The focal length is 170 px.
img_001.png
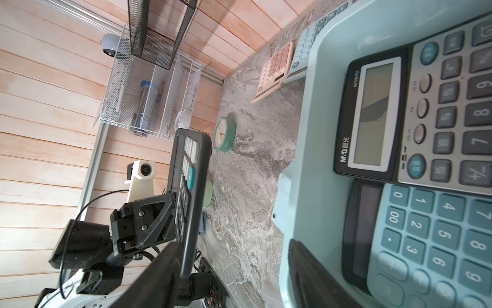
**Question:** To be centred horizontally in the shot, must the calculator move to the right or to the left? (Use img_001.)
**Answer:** Left.

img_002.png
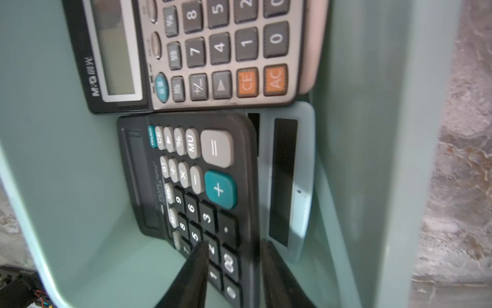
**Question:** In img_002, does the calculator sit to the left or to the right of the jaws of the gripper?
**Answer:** Left.

